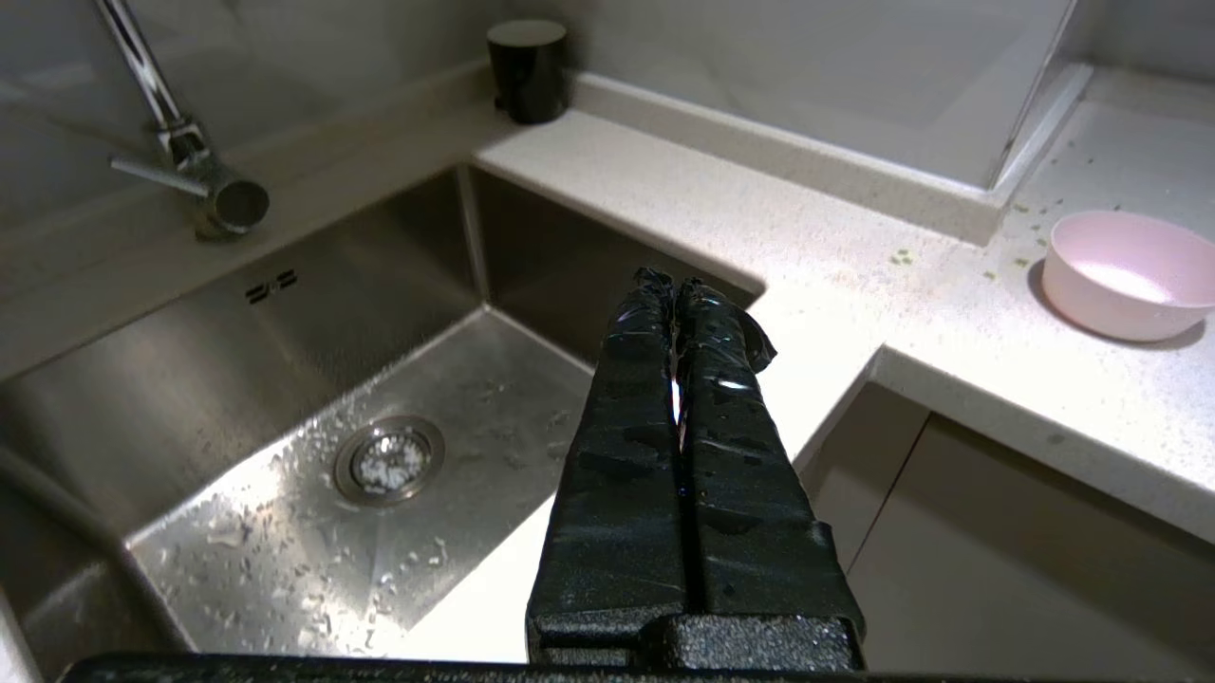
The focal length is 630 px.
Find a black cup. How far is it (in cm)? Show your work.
Pixel: (529, 39)
Edges: (494, 73), (564, 69)
Apparent span = √((564 - 494)² + (73 - 69)²) = 70 px
Real span ≈ 7.7 cm
Depth = focal length · real span / apparent span = 630 · 7.7 / 70 = 69.3 cm
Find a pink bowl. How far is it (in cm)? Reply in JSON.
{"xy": [1128, 273], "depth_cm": 50.6}
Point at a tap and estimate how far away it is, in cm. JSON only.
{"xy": [233, 200], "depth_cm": 50.6}
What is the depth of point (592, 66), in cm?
71.8
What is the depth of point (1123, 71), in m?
0.74
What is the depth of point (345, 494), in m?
0.61
